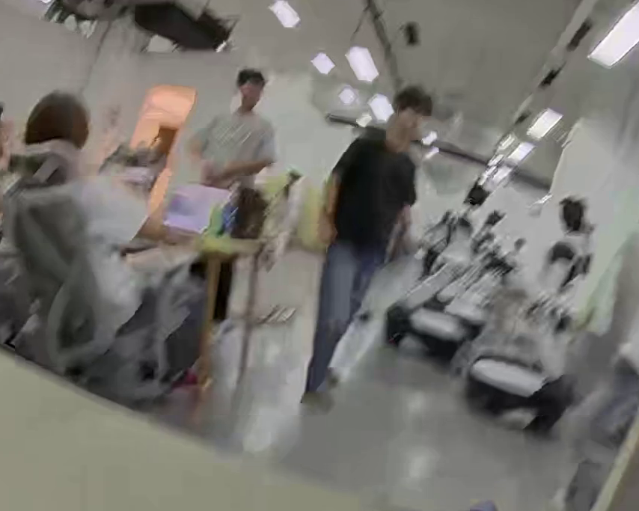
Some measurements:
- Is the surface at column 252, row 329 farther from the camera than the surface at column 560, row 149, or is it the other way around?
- The surface at column 560, row 149.
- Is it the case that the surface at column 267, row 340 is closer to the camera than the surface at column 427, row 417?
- No.
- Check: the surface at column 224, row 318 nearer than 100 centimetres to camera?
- No.
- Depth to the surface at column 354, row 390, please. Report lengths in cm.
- 268 centimetres.
